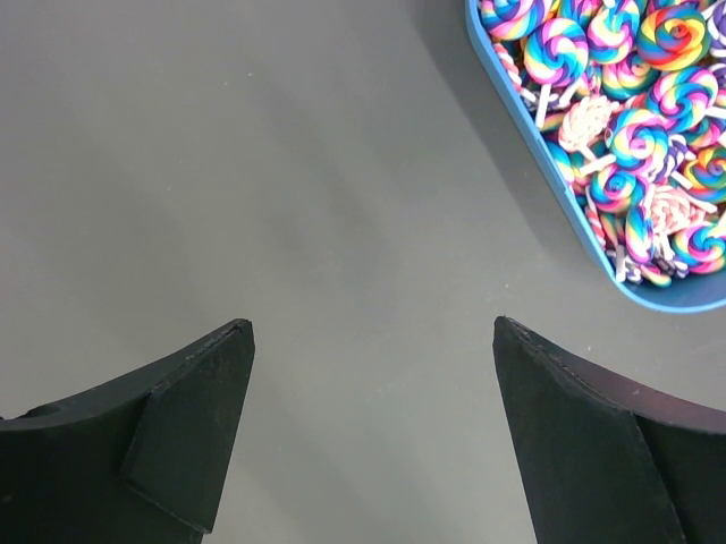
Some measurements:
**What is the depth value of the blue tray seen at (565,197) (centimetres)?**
19.4 centimetres, roughly.

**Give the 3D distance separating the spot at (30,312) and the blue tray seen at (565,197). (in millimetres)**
Straight line: 347 millimetres.

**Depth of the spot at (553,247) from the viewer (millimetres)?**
It's roughly 238 millimetres from the lens.

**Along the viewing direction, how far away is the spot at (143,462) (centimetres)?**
8.0 centimetres from the camera.

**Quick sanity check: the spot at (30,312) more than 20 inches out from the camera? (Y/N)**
N

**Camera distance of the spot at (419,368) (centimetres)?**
The camera is 27.5 centimetres from the spot at (419,368).

